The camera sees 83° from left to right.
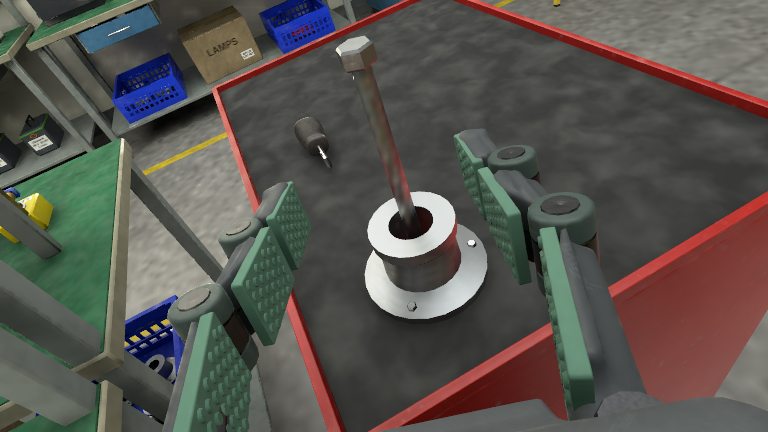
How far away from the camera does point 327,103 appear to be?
2.058 ft

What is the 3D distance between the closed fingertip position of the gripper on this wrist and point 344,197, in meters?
0.299

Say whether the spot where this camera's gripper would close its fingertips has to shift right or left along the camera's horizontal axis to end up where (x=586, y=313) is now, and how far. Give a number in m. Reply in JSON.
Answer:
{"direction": "right", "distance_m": 0.038}

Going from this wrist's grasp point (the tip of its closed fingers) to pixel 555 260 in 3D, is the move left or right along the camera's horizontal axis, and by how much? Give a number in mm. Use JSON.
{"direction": "right", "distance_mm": 38}

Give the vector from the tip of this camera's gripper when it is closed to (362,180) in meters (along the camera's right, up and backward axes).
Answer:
(-0.022, 0.034, -0.309)

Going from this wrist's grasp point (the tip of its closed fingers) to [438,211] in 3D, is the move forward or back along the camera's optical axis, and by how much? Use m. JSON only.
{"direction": "forward", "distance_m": 0.158}

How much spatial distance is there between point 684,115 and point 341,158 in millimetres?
356

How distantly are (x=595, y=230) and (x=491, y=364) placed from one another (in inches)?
8.10

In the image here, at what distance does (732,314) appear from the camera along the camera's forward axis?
0.444m

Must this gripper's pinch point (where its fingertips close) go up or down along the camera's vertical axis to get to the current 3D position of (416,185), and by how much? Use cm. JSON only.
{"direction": "up", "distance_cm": 2.6}

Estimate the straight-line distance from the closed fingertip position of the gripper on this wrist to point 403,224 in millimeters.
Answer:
162

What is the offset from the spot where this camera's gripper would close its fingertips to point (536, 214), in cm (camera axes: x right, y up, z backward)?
(3.9, -0.5, 6.3)

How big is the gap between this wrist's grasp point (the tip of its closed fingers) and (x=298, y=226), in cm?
3.6

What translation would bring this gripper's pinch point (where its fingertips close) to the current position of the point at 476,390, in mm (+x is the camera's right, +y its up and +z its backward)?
(64, -123, -122)

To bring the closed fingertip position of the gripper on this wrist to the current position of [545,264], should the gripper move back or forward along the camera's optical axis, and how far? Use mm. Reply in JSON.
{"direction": "back", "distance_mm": 76}

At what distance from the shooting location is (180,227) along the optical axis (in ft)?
4.048

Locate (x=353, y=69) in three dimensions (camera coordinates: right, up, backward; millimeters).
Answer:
(-17, 80, -236)

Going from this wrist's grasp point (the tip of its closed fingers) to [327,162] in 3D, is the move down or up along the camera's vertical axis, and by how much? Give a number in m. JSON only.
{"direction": "up", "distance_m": 0.057}

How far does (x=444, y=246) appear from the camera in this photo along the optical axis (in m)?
0.309

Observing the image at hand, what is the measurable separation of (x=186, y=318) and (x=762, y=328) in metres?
1.512
